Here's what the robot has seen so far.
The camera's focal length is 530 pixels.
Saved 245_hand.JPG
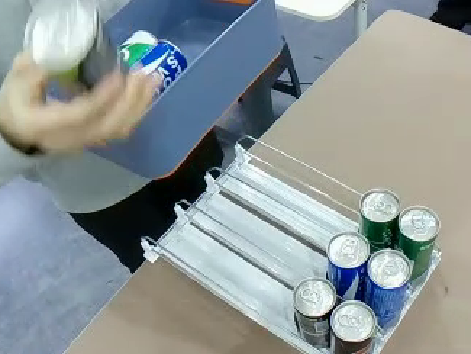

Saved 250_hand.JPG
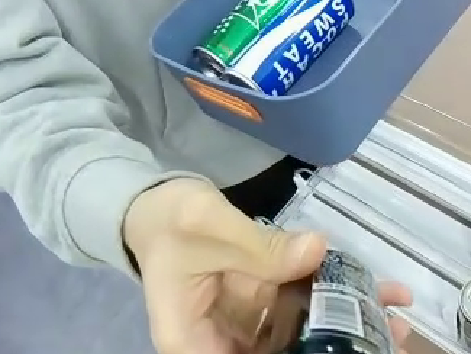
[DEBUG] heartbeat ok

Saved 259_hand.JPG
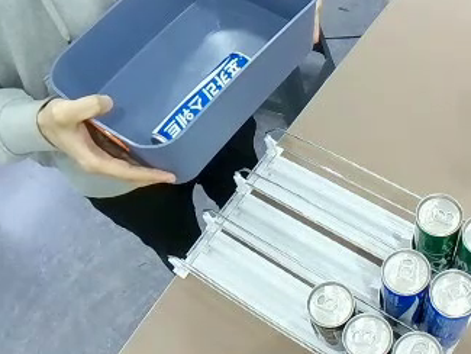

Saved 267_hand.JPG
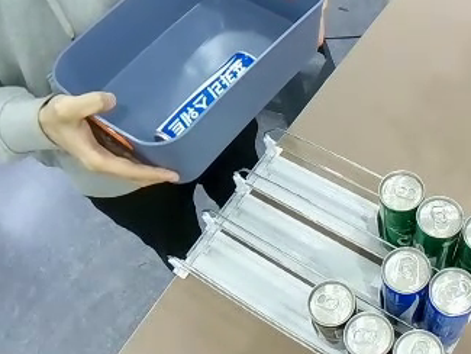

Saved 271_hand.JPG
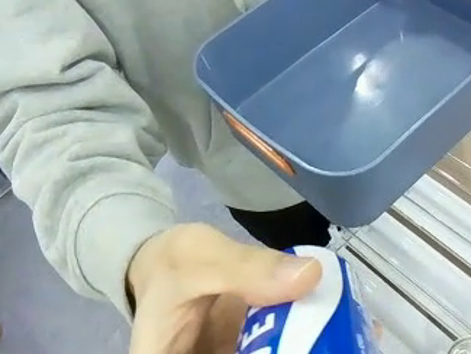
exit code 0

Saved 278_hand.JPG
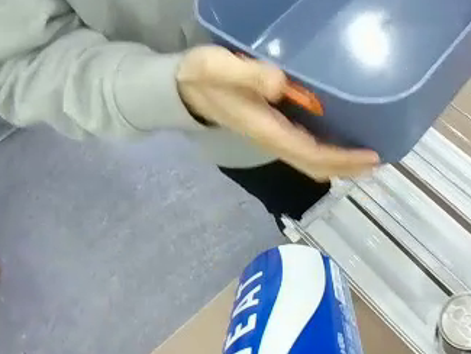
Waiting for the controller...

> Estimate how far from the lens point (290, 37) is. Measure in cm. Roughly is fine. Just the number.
50
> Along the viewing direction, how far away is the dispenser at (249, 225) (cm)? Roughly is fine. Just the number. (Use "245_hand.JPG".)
80
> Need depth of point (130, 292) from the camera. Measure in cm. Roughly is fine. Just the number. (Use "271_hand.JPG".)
28
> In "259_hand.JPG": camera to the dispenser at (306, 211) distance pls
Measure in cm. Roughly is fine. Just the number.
72
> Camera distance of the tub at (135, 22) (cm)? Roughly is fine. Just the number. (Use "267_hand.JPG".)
63
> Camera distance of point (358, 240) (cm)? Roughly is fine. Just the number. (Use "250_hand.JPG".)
62
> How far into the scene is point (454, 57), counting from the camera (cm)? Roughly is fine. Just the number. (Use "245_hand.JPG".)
98
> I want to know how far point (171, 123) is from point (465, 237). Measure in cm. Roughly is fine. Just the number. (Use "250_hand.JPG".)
37
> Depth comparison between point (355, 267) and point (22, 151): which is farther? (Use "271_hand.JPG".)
point (355, 267)
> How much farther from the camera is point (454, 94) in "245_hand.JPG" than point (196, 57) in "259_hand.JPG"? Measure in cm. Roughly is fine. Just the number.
26
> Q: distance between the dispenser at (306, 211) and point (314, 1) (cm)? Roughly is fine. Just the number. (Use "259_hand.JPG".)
29
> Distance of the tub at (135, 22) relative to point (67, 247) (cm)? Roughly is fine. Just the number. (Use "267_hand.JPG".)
147
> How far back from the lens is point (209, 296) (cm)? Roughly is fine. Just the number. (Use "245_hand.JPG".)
75
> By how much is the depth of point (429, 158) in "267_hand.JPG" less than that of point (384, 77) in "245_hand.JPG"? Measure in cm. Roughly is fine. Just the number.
25
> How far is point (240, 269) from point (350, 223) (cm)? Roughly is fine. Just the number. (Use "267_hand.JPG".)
16
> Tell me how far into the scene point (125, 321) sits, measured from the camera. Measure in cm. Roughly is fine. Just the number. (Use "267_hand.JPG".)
170
